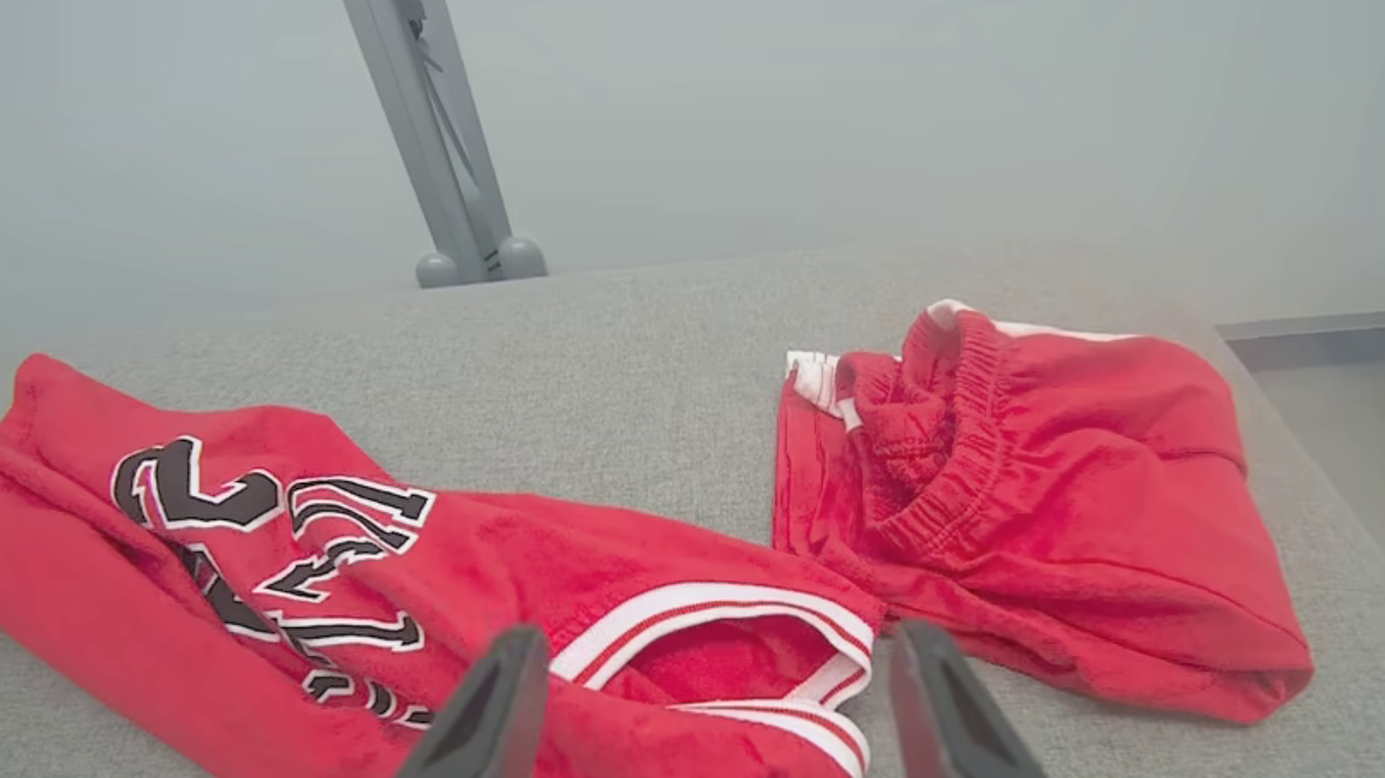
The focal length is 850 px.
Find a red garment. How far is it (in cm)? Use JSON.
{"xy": [1009, 461], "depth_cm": 27.8}
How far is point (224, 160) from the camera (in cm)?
67.8
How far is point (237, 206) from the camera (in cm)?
70.4
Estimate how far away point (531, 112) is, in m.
0.677
